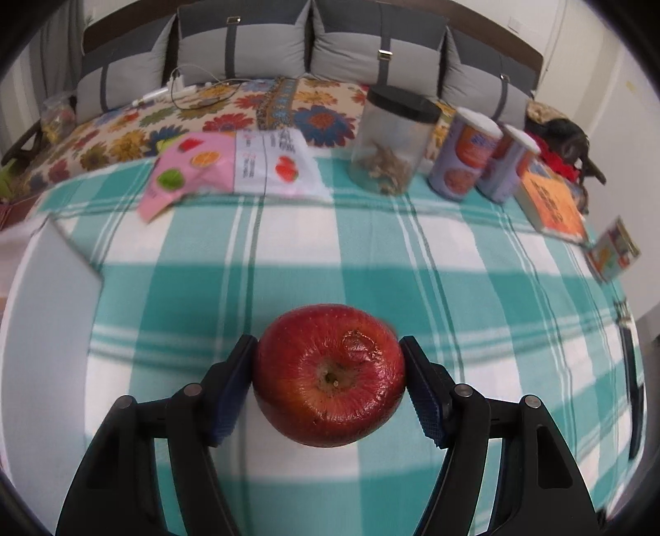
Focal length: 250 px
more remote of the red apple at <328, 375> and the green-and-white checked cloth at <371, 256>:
the green-and-white checked cloth
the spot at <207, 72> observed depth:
67.1 cm
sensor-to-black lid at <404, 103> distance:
20.5 cm
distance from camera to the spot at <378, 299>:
21.2 cm
